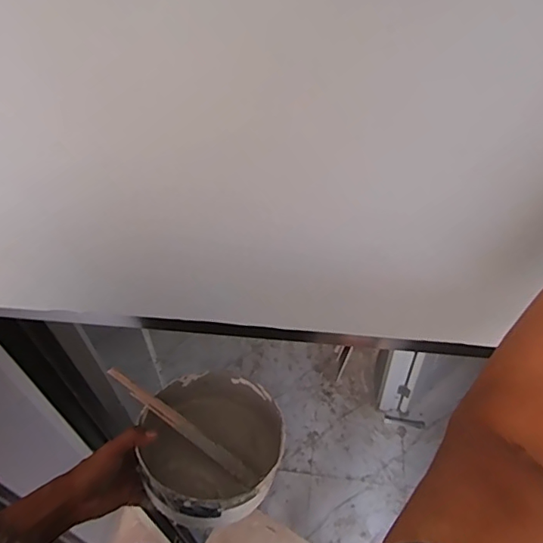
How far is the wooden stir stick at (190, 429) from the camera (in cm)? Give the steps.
Edge pixels: (111, 368), (256, 484)
True span ≈ 23.3 cm
Span in pixels = √((256 - 111)² + (484 - 368)²) = 186 px
Focal length ≈ 470 px
Distance from the camera = focal length × true span / span in pixels = 470 × 23.3 / 186 = 58.9 cm
